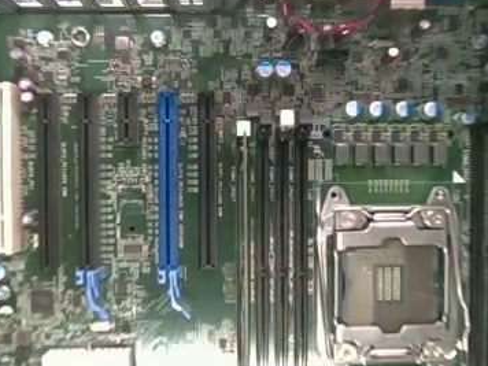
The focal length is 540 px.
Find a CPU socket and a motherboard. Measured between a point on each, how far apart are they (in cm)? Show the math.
CPU socket: at (391, 289), depth ≈ 28.5 cm
Motherboard: at (193, 199), depth ≈ 28.3 cm
Gap in the image plane ≈ 11.4 cm
Depth gap = 28.5 - 28.3 = 0.2 cm
Distance = √(gap in the image plane² + depth gap²) = √(11.4² + 0.2²) = 11.4 cm
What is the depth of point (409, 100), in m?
0.286
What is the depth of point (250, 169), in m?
0.282
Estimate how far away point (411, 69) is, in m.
0.286
